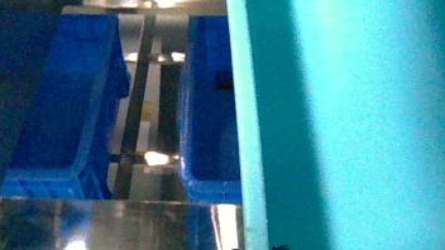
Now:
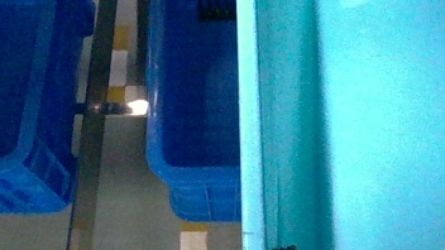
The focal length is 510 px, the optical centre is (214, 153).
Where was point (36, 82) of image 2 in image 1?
[91, 118]
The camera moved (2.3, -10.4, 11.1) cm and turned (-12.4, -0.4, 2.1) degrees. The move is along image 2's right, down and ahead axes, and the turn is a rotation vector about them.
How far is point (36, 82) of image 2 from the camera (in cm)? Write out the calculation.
Match in image 1: (91, 118)
Lens distortion: small
With the camera's turn undone = (91, 118) rotated by (12.4, 0.4, -2.1) degrees = (87, 9)
Shift in y = 9 - 82 = -73 px
Pixels from centre = 9 - 153 = -144 px
Depth = (focal length · move down - pixels from centre · move ahead) / shift = (510 · (-10.4) - (-144) · 11.1) / (-73) = (-5304 - (-1598.4)) / (-73) = -3705.6 / (-73) = 50.8 cm
